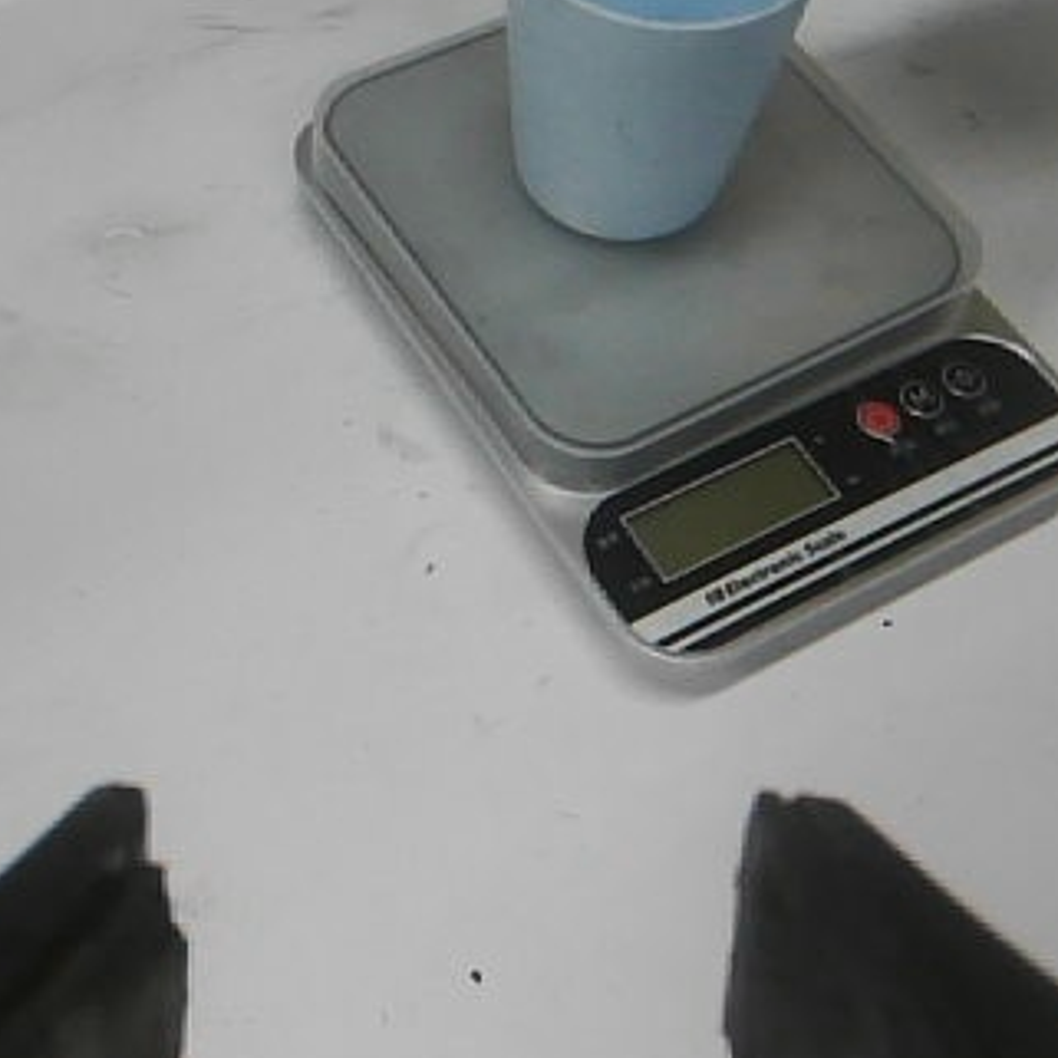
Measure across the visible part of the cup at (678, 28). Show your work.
True span: about 6.5 cm
Endpoints: (509, 28), (792, 28)
Span in pixels = 792 - 509 = 283 px
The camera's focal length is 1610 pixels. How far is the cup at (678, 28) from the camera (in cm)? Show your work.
Distance = focal length * true span / span in pixels = 1610 * 6.5 / 283 = 37.0 cm
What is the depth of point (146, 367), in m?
0.444
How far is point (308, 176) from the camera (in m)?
0.455
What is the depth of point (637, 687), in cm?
39.9
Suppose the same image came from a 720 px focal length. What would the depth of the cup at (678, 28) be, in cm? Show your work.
Distance = focal length * true span / span in pixels = 720 * 6.5 / 283 = 16.5 cm
